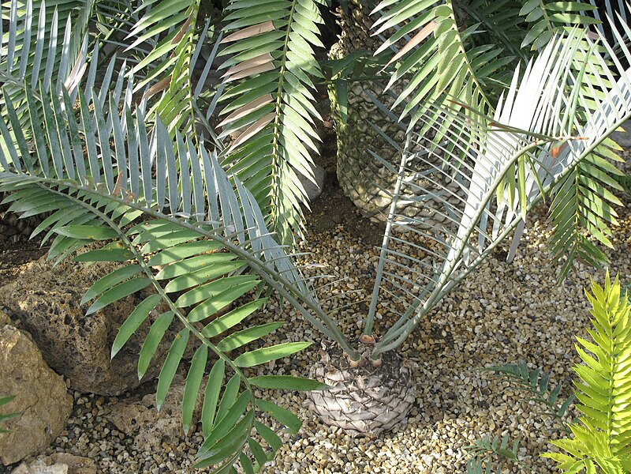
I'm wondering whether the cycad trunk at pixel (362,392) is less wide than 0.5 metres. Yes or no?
yes
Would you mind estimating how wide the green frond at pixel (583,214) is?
0.14 metres
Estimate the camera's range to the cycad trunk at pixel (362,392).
2.05 metres
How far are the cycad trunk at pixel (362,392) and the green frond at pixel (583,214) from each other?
0.62 metres
